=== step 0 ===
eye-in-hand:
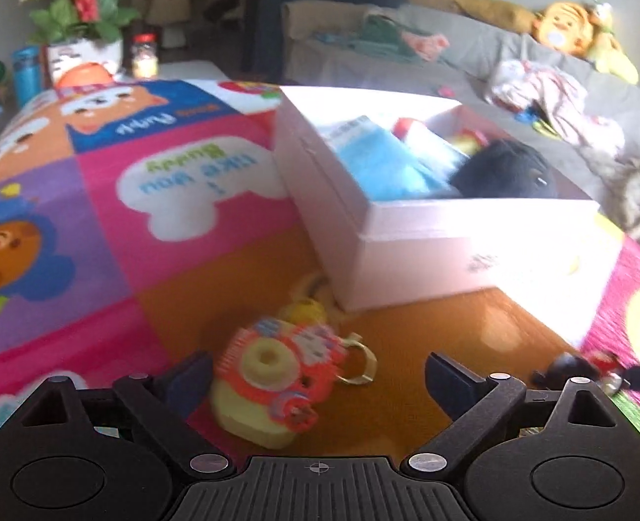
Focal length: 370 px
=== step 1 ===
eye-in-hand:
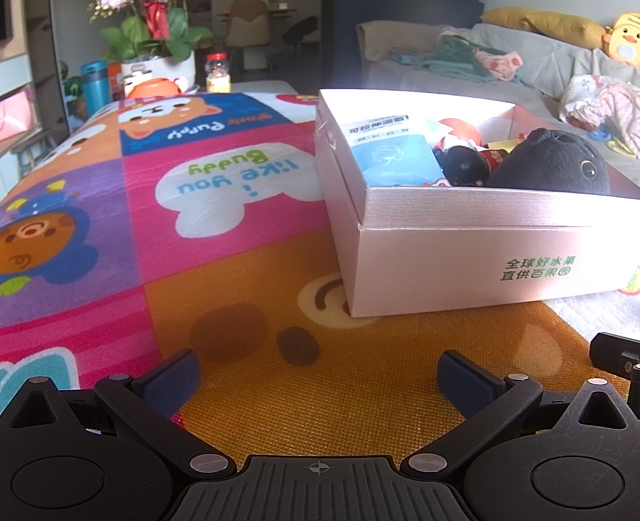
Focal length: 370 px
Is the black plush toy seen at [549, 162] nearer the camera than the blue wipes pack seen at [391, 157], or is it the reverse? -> black plush toy
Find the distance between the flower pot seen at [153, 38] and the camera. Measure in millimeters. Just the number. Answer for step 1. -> 943
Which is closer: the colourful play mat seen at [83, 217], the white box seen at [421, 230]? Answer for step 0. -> white box
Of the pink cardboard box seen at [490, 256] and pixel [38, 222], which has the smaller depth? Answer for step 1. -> pink cardboard box seen at [490, 256]
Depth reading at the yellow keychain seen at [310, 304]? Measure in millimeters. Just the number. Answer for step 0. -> 200
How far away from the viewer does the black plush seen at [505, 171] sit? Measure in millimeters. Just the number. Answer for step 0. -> 202
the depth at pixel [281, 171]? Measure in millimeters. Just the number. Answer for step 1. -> 313
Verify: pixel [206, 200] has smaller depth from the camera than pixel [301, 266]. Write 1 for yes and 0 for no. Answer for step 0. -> 0
